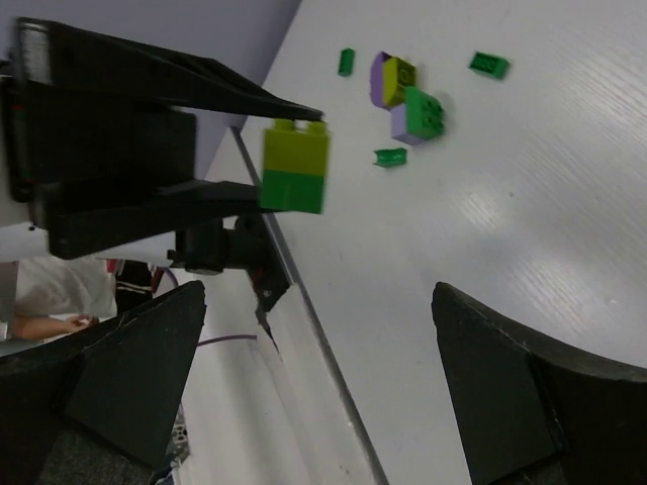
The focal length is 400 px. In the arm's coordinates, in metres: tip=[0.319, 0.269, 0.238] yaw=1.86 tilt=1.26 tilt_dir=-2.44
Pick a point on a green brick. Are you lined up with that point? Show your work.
Green brick: pixel (286, 191)
Spot straight below the gripper: (568, 301)
Gap right in the image ≈ -0.039 m
Gap up in the image ≈ 0.050 m
Image right, in the arm's axes = (cos(yaw), sin(yaw)) = (cos(1.86), sin(1.86)) = (-0.285, 0.958)
Image up, in the arm's axes = (-sin(yaw), cos(yaw)) = (-0.958, -0.285)
Move = gap right · image right + gap up · image up = -0.039 · (-0.285, 0.958) + 0.050 · (-0.958, -0.285) = (-0.037, -0.052) m
New position = tip + move = (0.319, 0.269) + (-0.037, -0.052) = (0.282, 0.217) m
Distance to move = √((-0.037)² + (-0.052)²) = 0.064 m
Lined up (within 0.02 m)? 0.064 ≥ 0.02, so no
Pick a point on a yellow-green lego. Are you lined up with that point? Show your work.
Yellow-green lego: pixel (398, 71)
Spot straight below the gripper: (568, 301)
Gap right in the image ≈ -0.125 m
Gap up in the image ≈ 0.238 m
Image right, in the arm's axes = (cos(yaw), sin(yaw)) = (cos(1.86), sin(1.86)) = (-0.285, 0.958)
Image up, in the arm's axes = (-sin(yaw), cos(yaw)) = (-0.958, -0.285)
Move = gap right · image right + gap up · image up = -0.125 · (-0.285, 0.958) + 0.238 · (-0.958, -0.285) = (-0.192, -0.188) m
New position = tip + move = (0.319, 0.269) + (-0.192, -0.188) = (0.127, 0.081) m
Distance to move = √((-0.192)² + (-0.188)²) = 0.269 m
Lined up (within 0.02 m)? 0.269 ≥ 0.02, so no
